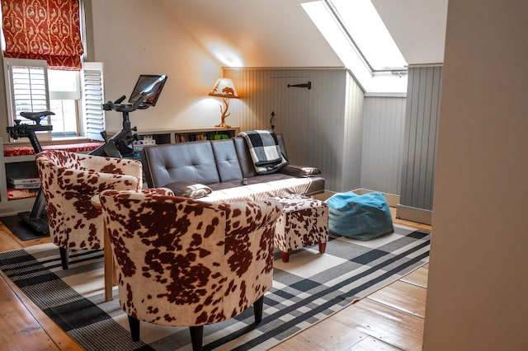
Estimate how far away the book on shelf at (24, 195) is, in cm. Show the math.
Edge pixels: (7, 194), (37, 194)
Real span ~ 31.8 cm
Span in the image = 37 - 7 = 30 px
Focal length ~ 480 px
Distance = focal length * real span / span in the image = 480 * 31.8 / 30 = 508.8 cm
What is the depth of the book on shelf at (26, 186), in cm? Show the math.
Edge pixels: (8, 185), (40, 185)
Real span ~ 33.7 cm
Span in the image = 40 - 8 = 32 px
Distance = focal length * real span / span in the image = 480 * 33.7 / 32 = 505.5 cm
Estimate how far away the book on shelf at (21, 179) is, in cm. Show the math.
Edge pixels: (7, 180), (40, 180)
Real span ~ 34.4 cm
Span in the image = 40 - 7 = 33 px
Distance = focal length * real span / span in the image = 480 * 34.4 / 33 = 500.4 cm
